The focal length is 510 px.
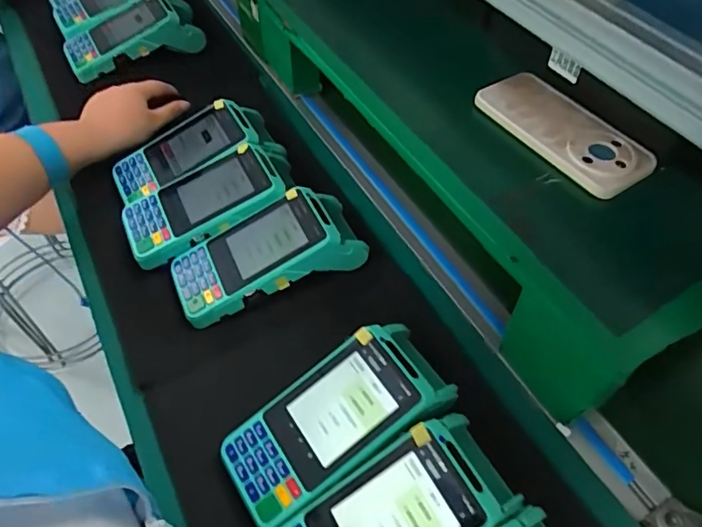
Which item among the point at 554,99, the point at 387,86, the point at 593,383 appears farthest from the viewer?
the point at 387,86

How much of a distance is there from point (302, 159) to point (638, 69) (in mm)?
372

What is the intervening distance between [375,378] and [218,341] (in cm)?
15.5

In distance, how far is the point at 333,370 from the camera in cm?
38.1

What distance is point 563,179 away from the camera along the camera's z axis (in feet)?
1.41

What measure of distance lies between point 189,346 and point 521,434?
294 millimetres

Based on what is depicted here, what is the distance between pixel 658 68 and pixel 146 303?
46.5 centimetres

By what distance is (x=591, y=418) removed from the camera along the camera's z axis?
1.346ft

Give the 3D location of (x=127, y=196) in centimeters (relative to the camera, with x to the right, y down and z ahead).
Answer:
(-23.0, -6.9, 53.5)

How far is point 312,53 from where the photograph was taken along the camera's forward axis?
1.880ft

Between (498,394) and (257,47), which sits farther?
(257,47)

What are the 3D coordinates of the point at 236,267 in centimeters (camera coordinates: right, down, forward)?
(-10.2, 0.4, 45.9)

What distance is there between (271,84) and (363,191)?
0.831 ft

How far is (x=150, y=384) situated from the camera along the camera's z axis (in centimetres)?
42.1

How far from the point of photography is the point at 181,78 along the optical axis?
0.68 m

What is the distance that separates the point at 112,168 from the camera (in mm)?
550

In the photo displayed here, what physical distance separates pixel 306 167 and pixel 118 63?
30.7 centimetres

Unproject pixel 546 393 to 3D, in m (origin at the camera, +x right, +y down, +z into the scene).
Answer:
(0.161, 0.107, 0.406)

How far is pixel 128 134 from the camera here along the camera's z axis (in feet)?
1.89

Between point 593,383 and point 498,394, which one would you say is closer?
point 593,383

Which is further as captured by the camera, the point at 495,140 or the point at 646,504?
the point at 495,140

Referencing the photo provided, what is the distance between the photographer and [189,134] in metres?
0.56

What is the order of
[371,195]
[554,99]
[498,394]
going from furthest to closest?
[371,195] > [554,99] > [498,394]
